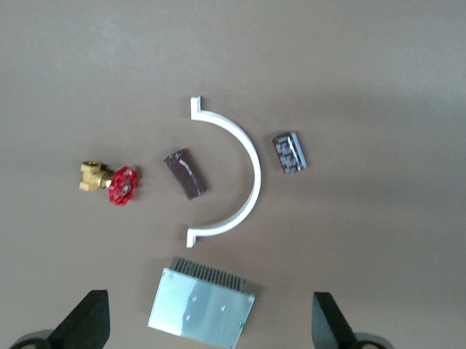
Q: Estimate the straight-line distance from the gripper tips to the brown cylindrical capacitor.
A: 286 millimeters
